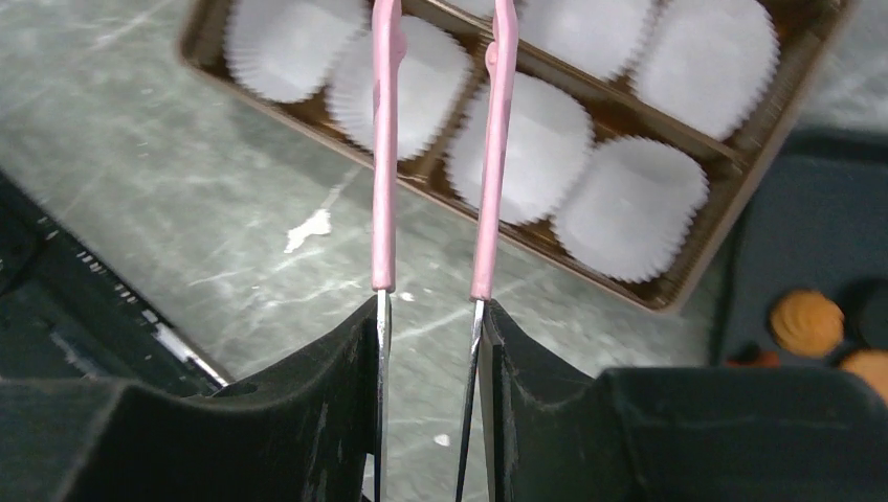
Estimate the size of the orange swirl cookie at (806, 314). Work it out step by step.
Physical span ≈ 4.2 cm
Endpoints: (806, 291), (806, 356)
Apparent span = 356 - 291 = 65 px
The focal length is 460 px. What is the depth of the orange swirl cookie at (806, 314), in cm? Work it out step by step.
Distance = focal length × physical span / apparent span = 460 × 4.2 / 65 = 29.7 cm
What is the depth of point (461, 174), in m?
0.291
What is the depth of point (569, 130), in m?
0.282
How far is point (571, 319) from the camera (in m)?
0.310
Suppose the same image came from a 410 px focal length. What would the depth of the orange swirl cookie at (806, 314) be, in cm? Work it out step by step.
Distance = focal length × physical span / apparent span = 410 × 4.2 / 65 = 26.5 cm
